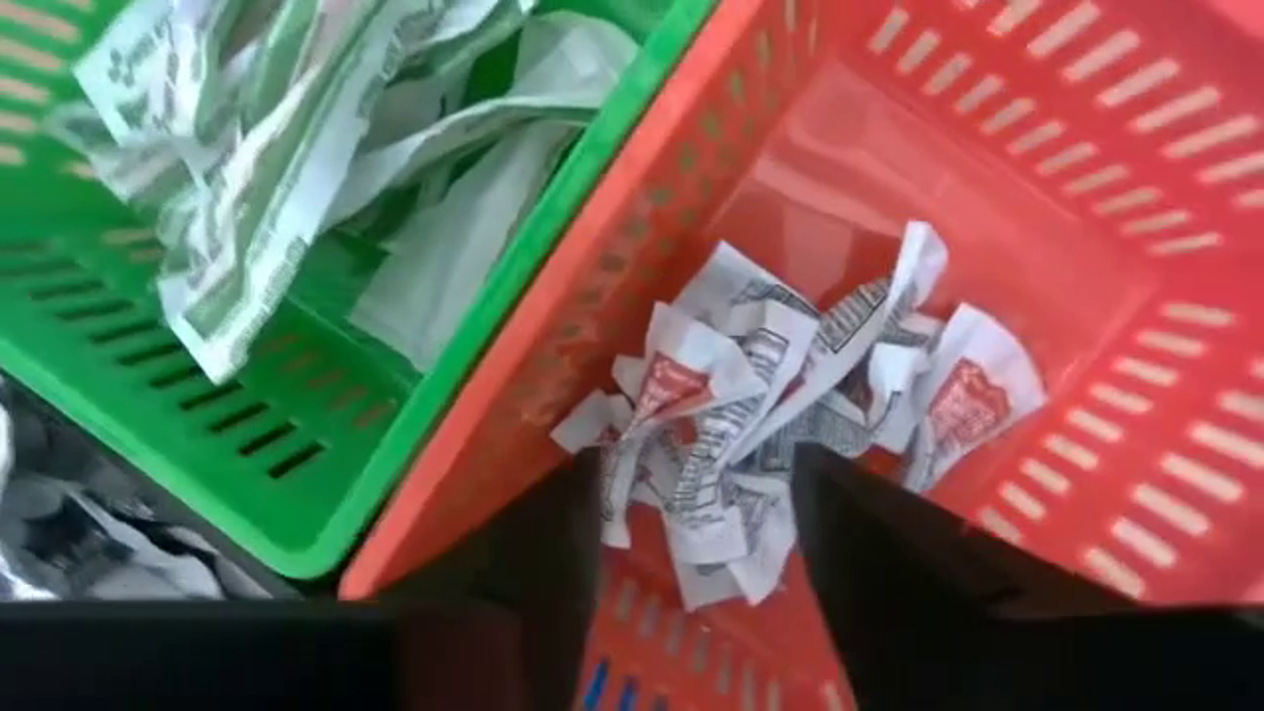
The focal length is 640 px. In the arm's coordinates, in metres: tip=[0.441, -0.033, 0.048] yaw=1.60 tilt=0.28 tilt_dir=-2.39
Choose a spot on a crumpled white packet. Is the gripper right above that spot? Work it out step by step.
Crumpled white packet: at (690, 484)
Going straight down, the gripper lands at: (706, 434)
Offset right in the picture ≈ -0.003 m
Offset up in the picture ≈ -0.011 m
Picture right, in the arm's axes = (cos(yaw), sin(yaw)) = (cos(1.60), sin(1.60)) = (-0.029, 1.000)
Picture up, in the arm's axes = (-sin(yaw), cos(yaw)) = (-1.000, -0.029)
Move = offset right × picture right + offset up × picture up = -0.003 × (-0.029, 1.000) + (-0.011) × (-1.000, -0.029) = (0.011, -0.003) m
Target = tip + move = (0.441, -0.033) + (0.011, -0.003) = (0.452, -0.036) m
Length of the move = √(0.011² + (-0.003)²) = 0.011 m
Lined up (within 0.02 m)? 0.011 < 0.02, so yes
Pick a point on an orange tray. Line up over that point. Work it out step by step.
Orange tray: at (1106, 236)
Going straight down, the gripper lands at: (706, 434)
Offset right in the picture ≈ 0.081 m
Offset up in the picture ≈ 0.041 m
Picture right, in the arm's axes = (cos(yaw), sin(yaw)) = (cos(1.60), sin(1.60)) = (-0.029, 1.000)
Picture up, in the arm's axes = (-sin(yaw), cos(yaw)) = (-1.000, -0.029)
Move = offset right × picture right + offset up × picture up = 0.081 × (-0.029, 1.000) + 0.041 × (-1.000, -0.029) = (-0.043, 0.080) m
Target = tip + move = (0.441, -0.033) + (-0.043, 0.080) = (0.398, 0.047) m
Length of the move = √((-0.043)² + 0.080²) = 0.091 m
Already lined up (within 0.02 m)? 0.091 ≥ 0.02, so no
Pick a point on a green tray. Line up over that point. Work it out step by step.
Green tray: at (239, 395)
Going straight down, the gripper lands at: (706, 434)
Offset right in the picture ≈ -0.093 m
Offset up in the picture ≈ 0.007 m
Picture right, in the arm's axes = (cos(yaw), sin(yaw)) = (cos(1.60), sin(1.60)) = (-0.029, 1.000)
Picture up, in the arm's axes = (-sin(yaw), cos(yaw)) = (-1.000, -0.029)
Move = offset right × picture right + offset up × picture up = -0.093 × (-0.029, 1.000) + 0.007 × (-1.000, -0.029) = (-0.004, -0.093) m
Target = tip + move = (0.441, -0.033) + (-0.004, -0.093) = (0.437, -0.126) m
Length of the move = √((-0.004)² + (-0.093)²) = 0.093 m
Already lined up (within 0.02 m)? 0.093 ≥ 0.02, so no
